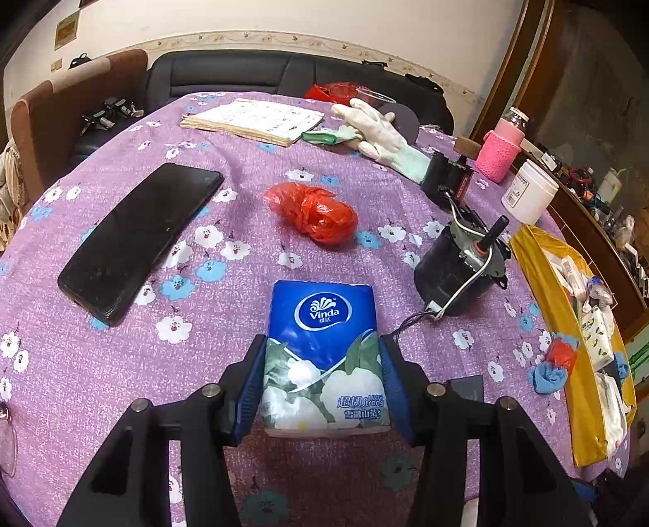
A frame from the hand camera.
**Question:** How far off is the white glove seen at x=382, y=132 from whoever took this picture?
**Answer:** ~325 millimetres

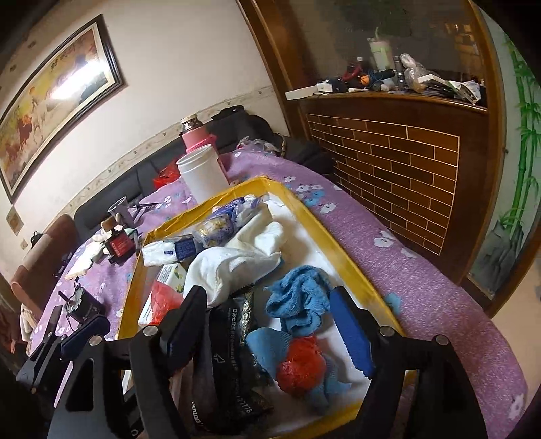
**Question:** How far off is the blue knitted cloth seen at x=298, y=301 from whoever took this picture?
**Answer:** ~144 millimetres

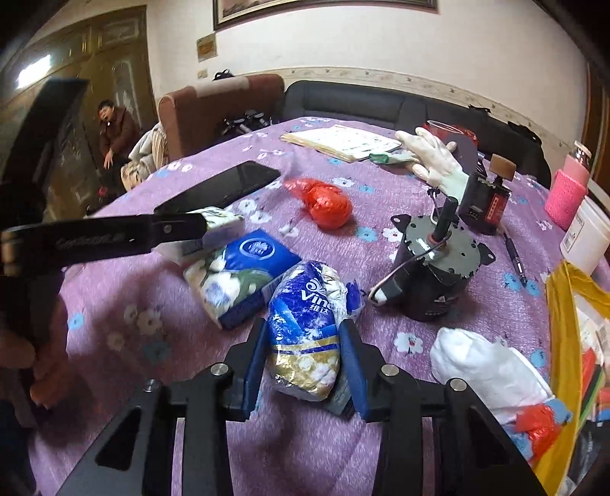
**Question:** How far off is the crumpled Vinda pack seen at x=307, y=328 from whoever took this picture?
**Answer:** ~114 millimetres

